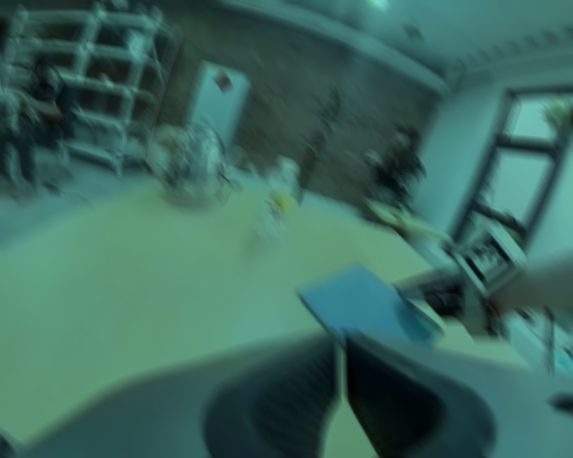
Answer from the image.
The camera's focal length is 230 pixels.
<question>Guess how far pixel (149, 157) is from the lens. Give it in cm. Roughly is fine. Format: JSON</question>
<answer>{"estimate_cm": 58}</answer>
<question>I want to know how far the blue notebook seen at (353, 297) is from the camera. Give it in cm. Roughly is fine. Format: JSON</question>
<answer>{"estimate_cm": 39}</answer>
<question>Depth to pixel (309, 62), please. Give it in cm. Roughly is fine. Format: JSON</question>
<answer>{"estimate_cm": 273}</answer>
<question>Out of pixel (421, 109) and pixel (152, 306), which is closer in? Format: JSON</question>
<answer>{"estimate": "pixel (152, 306)"}</answer>
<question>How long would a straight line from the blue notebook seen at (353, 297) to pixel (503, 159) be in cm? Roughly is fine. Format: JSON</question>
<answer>{"estimate_cm": 288}</answer>
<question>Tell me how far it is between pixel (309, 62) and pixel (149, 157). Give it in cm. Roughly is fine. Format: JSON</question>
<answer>{"estimate_cm": 302}</answer>
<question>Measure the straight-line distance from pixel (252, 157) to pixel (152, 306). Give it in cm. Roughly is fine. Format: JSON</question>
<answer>{"estimate_cm": 313}</answer>
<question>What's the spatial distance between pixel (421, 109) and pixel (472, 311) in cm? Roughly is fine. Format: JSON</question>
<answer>{"estimate_cm": 368}</answer>
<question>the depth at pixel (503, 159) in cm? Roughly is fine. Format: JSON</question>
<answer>{"estimate_cm": 187}</answer>
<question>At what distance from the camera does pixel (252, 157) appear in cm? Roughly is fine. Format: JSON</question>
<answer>{"estimate_cm": 322}</answer>
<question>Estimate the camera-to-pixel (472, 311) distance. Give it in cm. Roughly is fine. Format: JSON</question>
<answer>{"estimate_cm": 25}</answer>
